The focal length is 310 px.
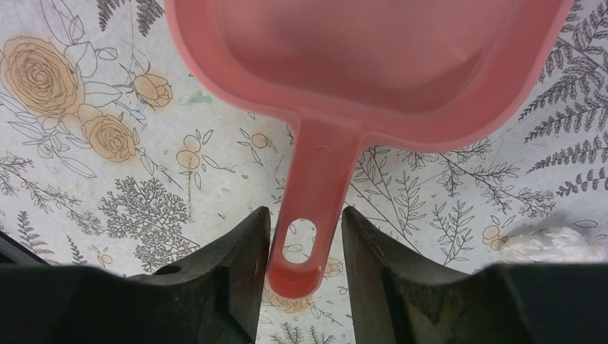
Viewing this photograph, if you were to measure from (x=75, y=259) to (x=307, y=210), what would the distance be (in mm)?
181

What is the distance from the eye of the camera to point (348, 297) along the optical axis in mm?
208

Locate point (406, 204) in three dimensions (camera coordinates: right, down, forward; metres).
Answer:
(0.055, 0.016, 0.173)

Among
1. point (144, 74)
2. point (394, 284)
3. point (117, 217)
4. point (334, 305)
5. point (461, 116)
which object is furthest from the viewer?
point (334, 305)

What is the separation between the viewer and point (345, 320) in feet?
0.714

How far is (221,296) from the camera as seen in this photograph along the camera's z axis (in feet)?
0.220

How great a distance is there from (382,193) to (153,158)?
0.418 ft

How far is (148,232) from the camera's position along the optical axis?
194mm

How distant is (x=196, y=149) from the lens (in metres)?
0.166

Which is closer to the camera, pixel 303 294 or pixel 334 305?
pixel 303 294

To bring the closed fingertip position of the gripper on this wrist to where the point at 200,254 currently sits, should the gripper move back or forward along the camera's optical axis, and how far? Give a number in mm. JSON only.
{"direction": "back", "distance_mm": 61}

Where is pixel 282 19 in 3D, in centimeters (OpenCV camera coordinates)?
(-1.1, -6.7, 13.2)

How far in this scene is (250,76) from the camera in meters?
0.137

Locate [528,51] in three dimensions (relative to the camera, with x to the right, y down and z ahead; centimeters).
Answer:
(8.2, -4.6, 11.4)

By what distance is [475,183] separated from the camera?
0.538 feet

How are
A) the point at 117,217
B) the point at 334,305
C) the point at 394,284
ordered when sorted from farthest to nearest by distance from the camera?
the point at 334,305, the point at 117,217, the point at 394,284

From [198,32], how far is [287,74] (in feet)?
0.132

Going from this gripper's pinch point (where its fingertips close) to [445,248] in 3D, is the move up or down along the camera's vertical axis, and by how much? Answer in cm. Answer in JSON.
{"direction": "down", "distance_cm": 2.5}

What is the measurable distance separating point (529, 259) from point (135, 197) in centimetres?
22.6

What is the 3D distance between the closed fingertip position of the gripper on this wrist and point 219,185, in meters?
0.056

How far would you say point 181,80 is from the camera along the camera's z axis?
0.150 m

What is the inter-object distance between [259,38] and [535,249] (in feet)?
0.579

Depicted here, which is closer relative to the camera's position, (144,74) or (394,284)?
(394,284)

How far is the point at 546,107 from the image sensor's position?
144 mm

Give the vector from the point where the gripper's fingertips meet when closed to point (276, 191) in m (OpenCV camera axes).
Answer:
(-0.016, -0.009, 0.025)

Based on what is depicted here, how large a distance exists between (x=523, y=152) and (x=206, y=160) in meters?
0.164
